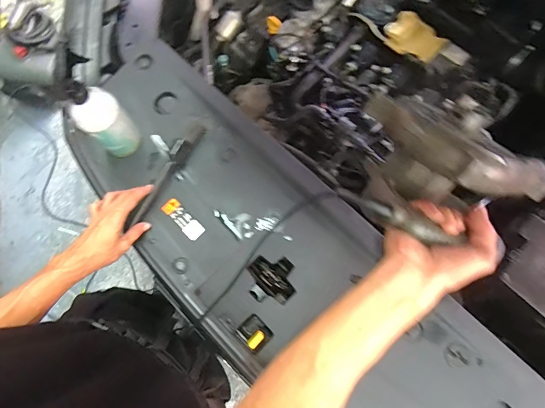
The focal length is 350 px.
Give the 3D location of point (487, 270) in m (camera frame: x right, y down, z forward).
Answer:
(0.217, 0.069, 0.386)

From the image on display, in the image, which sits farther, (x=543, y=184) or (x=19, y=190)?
(x=19, y=190)

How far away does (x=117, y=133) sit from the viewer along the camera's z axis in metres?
0.554

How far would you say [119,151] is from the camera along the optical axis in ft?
1.977

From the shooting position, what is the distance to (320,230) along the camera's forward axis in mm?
596

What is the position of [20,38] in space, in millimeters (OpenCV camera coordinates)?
(-1085, -713, 1387)

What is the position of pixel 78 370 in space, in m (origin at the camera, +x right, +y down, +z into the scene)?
(-0.203, 0.175, 0.335)

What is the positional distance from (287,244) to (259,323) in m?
0.148

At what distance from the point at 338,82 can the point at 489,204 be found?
402 mm

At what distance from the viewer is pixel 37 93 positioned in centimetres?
148.8

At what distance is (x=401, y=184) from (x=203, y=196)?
32.6cm

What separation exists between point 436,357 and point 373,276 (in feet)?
0.917

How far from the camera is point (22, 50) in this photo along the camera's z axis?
1.388 metres

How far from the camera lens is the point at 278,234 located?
1.950 ft

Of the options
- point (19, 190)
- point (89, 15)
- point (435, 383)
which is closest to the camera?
point (435, 383)

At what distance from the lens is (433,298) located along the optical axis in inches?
14.81

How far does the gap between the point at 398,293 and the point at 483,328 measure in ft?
0.991

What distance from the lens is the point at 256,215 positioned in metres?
0.611

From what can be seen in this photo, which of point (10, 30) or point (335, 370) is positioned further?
point (10, 30)

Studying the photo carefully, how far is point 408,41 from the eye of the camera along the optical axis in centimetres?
80.9

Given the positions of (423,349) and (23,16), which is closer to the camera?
(423,349)

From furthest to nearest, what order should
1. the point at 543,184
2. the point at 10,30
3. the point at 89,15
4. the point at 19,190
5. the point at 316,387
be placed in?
the point at 19,190 → the point at 10,30 → the point at 89,15 → the point at 543,184 → the point at 316,387

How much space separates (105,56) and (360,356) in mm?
705
